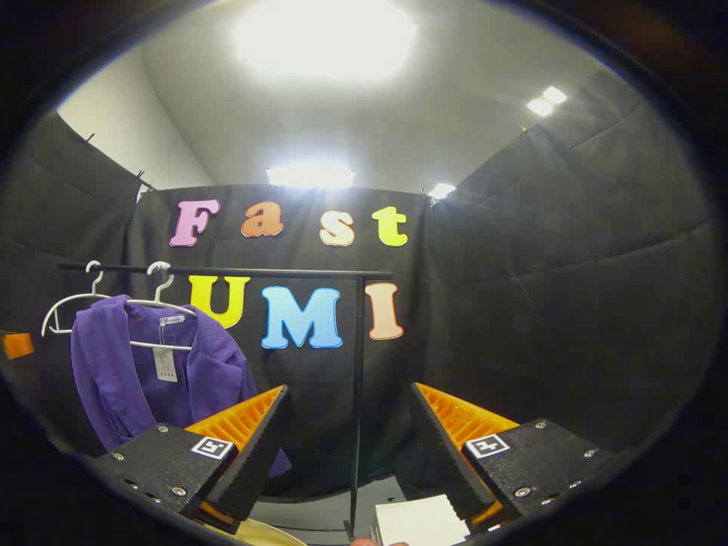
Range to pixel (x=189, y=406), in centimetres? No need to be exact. Around 34 centimetres
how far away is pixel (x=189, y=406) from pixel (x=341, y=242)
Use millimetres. Around 1049 millimetres
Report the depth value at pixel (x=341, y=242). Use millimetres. Around 1226 millimetres
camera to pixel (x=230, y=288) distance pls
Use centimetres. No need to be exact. Around 103 centimetres
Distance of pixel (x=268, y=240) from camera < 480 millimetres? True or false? False
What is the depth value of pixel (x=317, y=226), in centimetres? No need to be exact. Around 124 centimetres
